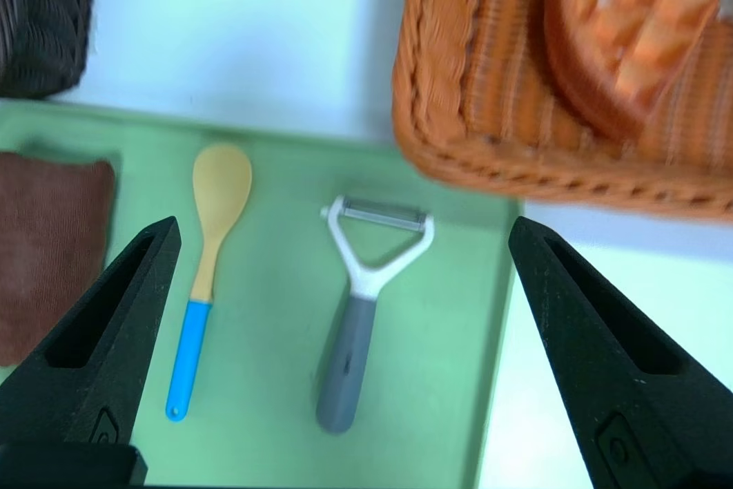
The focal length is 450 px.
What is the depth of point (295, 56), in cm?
31.3
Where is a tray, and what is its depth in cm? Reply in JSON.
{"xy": [250, 440], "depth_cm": 29.3}
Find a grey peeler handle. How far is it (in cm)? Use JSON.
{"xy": [342, 385], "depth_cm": 27.1}
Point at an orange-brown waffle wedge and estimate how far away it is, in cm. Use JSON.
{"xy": [621, 42], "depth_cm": 22.9}
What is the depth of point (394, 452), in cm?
27.8
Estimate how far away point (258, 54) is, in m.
0.318
